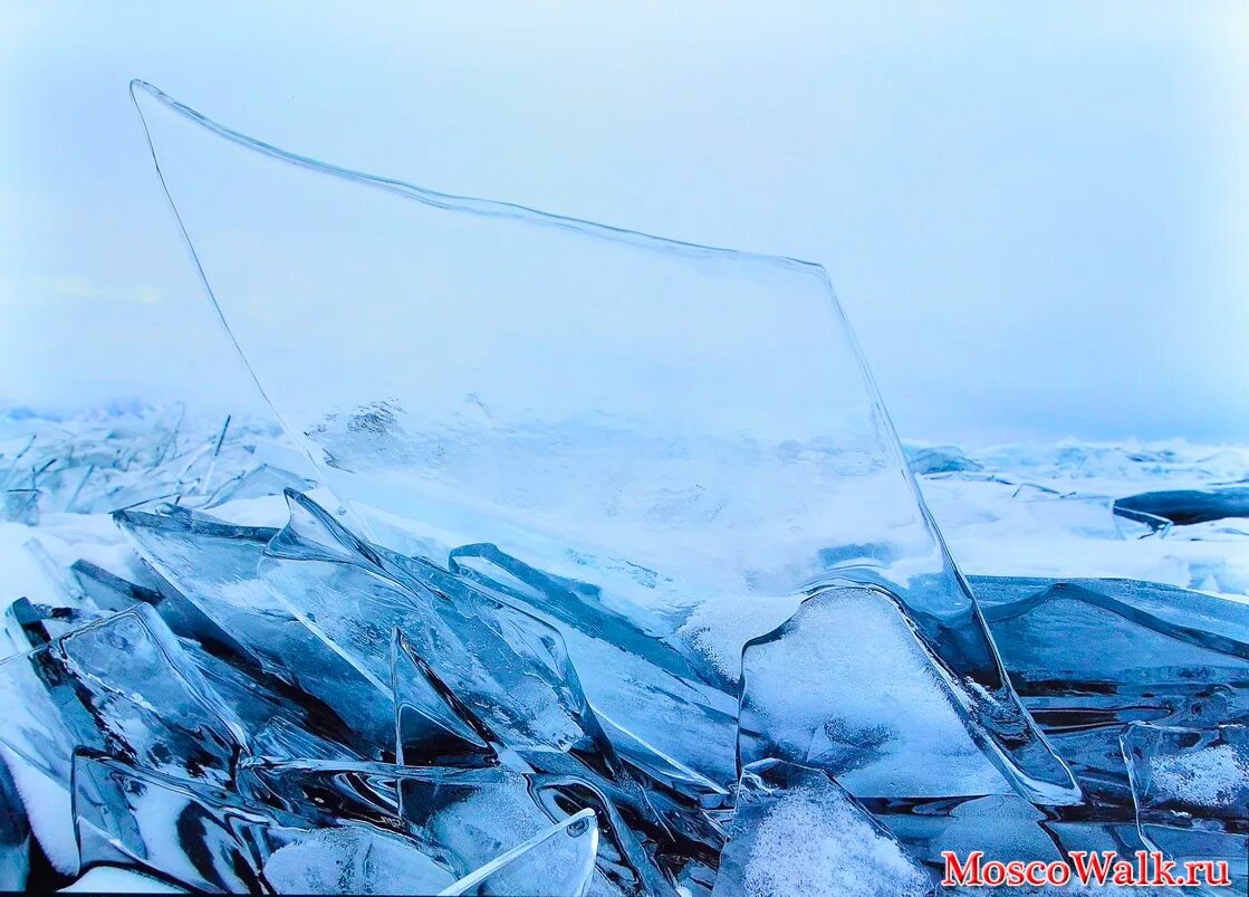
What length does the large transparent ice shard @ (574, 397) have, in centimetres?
105.0
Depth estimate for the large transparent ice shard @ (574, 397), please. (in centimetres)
81.5
